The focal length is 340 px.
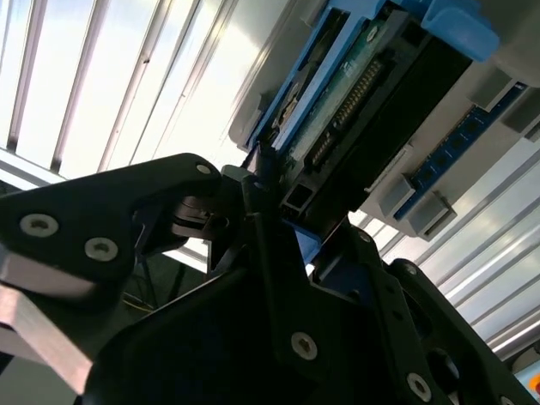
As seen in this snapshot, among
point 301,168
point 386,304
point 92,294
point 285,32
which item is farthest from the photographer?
point 285,32

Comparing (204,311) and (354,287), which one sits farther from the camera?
(354,287)

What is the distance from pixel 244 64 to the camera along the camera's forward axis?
0.854 ft

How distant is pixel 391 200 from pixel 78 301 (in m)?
0.27

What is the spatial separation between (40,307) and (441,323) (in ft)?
0.35

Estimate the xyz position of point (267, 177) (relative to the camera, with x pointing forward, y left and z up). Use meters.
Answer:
(0.130, 0.001, 0.010)

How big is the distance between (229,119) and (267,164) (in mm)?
159

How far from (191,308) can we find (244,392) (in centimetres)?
2.0

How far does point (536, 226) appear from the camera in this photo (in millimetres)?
324

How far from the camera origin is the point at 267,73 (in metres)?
0.26

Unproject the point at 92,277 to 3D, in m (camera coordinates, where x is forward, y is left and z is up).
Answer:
(0.064, 0.034, -0.014)

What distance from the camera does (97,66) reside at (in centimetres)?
26.6

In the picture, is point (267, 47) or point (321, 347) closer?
point (321, 347)

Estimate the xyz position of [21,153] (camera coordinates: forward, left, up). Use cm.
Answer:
(31.1, 23.0, 4.6)

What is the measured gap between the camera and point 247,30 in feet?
0.81

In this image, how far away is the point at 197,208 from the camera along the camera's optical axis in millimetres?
111

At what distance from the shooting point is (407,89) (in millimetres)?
94

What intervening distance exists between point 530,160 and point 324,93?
0.26m

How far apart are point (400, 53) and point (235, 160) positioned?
22.2 centimetres

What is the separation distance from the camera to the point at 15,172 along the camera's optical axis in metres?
0.32

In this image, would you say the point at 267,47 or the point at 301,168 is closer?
the point at 301,168

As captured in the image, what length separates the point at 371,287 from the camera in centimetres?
9.6

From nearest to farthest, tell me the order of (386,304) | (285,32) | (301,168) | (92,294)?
1. (92,294)
2. (386,304)
3. (301,168)
4. (285,32)
